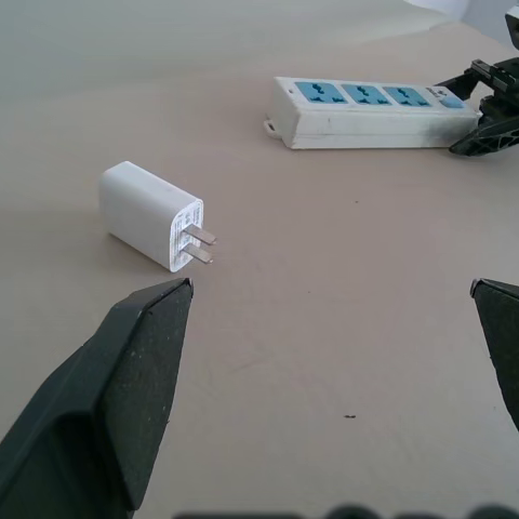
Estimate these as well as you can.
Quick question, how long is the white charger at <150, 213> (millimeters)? 57mm.
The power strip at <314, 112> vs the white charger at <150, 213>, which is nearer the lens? The white charger.
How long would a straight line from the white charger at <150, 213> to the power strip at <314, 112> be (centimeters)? 16cm.
